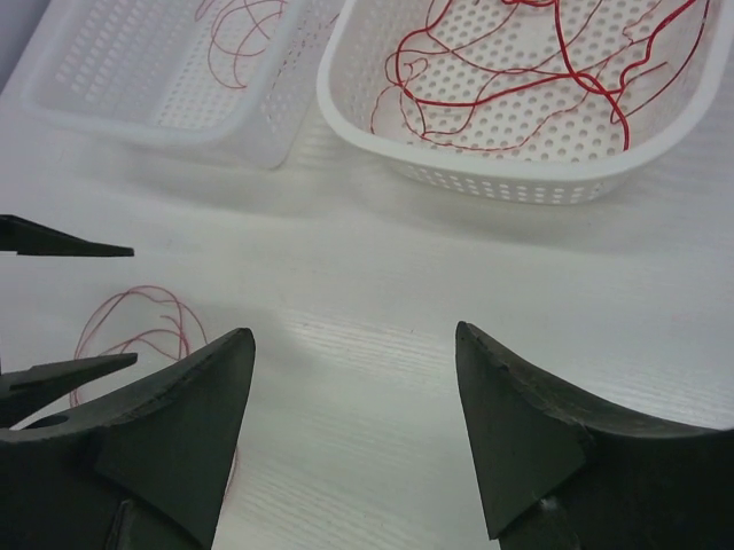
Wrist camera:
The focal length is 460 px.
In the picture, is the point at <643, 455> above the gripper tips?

No.

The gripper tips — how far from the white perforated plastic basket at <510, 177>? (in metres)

0.151 m in a straight line.

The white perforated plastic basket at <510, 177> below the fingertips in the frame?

No.

